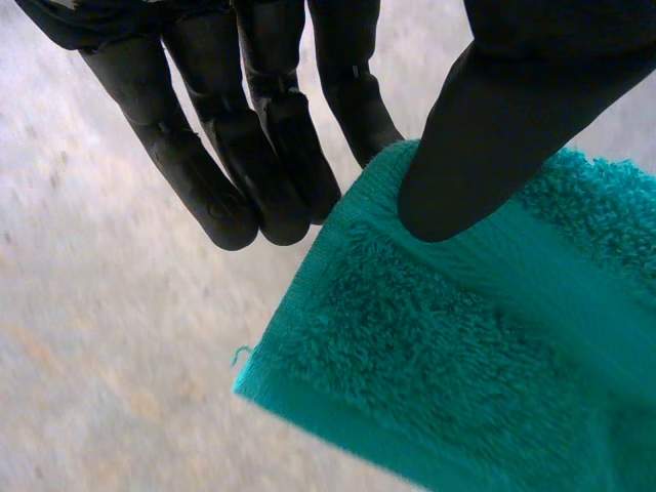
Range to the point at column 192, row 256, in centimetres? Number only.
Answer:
58.5
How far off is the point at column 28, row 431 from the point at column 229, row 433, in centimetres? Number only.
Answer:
24.5
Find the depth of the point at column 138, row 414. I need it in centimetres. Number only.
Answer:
53.6
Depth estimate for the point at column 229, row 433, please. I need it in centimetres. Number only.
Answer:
56.2
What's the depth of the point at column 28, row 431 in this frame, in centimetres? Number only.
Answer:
49.6
